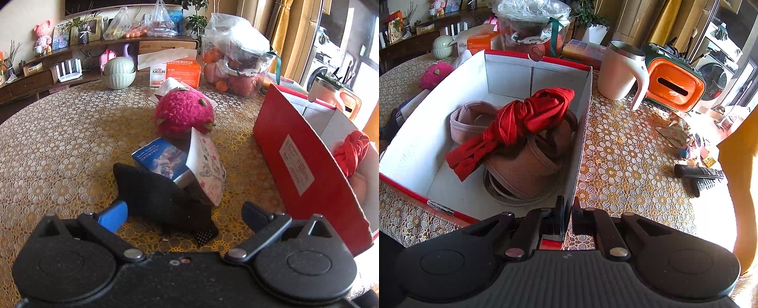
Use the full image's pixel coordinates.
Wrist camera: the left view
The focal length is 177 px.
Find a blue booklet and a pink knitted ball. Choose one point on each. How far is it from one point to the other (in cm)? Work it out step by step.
Blue booklet: pixel (161, 159), depth ≈ 21.3 cm
Pink knitted ball: pixel (183, 114), depth ≈ 24.4 cm
Gap in the image plane ≈ 6.9 cm
Depth gap = 24.4 - 21.3 = 3.1 cm
Distance = sqrt(gap in the image plane^2 + depth gap^2) = sqrt(6.9^2 + 3.1^2) = 7.6 cm
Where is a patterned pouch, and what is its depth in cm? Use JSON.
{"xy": [211, 166], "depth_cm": 22.4}
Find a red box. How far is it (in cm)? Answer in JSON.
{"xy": [298, 166], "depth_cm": 19.2}
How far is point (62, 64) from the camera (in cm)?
120.1
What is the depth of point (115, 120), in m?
0.32
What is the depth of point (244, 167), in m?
0.27
